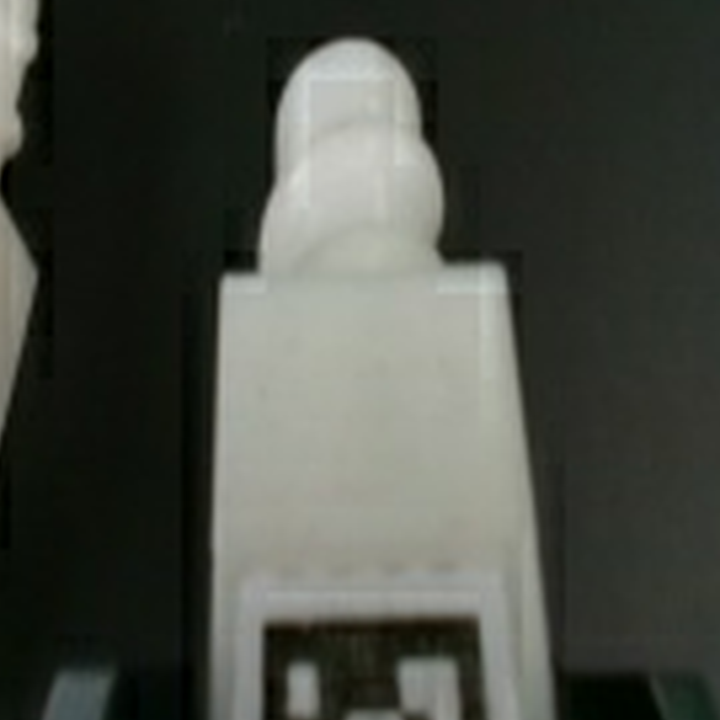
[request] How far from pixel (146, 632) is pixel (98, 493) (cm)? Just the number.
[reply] 1.7
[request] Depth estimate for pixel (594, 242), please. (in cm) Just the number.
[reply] 16.5
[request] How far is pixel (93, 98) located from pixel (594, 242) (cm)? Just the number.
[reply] 9.8
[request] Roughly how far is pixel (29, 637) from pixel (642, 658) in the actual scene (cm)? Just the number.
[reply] 10.8
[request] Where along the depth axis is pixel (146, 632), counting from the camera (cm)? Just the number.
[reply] 14.8
